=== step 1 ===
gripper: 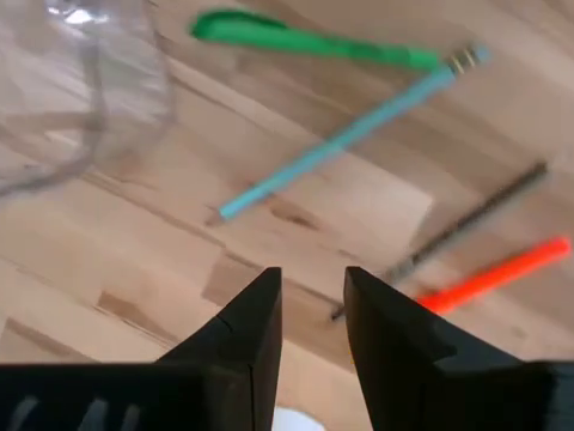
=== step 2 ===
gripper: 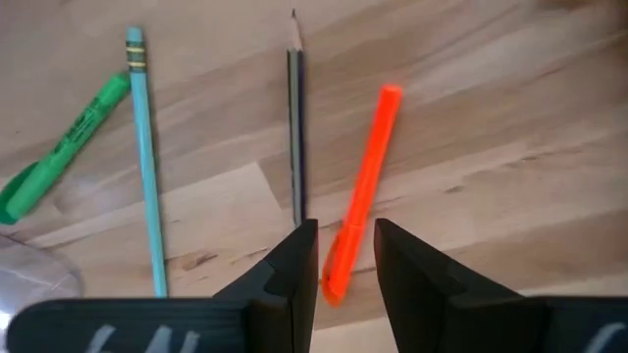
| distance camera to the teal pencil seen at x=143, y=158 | 7 inches |
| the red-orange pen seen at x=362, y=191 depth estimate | 7 inches |
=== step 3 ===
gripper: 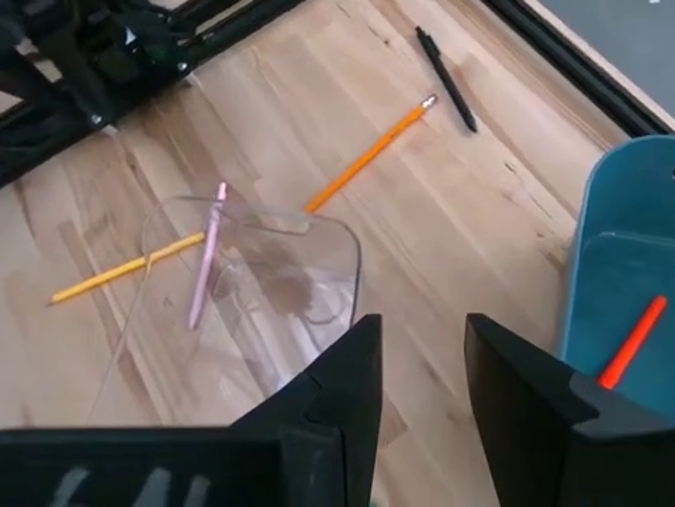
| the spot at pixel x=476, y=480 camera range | 13 inches |
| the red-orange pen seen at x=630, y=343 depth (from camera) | 14 inches |
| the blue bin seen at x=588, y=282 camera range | 15 inches |
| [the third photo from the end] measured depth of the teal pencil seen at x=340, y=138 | 9 inches |
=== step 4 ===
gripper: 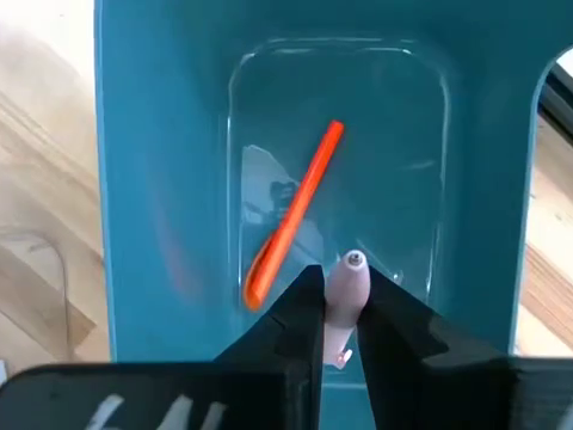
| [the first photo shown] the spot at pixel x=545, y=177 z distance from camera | 9 inches |
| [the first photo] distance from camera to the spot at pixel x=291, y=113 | 9 inches |
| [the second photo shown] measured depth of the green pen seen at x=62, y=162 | 7 inches |
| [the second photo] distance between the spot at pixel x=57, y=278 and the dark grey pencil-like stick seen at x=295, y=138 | 9 inches |
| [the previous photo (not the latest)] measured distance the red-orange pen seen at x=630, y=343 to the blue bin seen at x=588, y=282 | 2 inches |
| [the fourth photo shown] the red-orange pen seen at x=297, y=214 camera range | 10 inches |
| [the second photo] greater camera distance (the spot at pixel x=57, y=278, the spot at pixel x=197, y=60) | the spot at pixel x=57, y=278 |
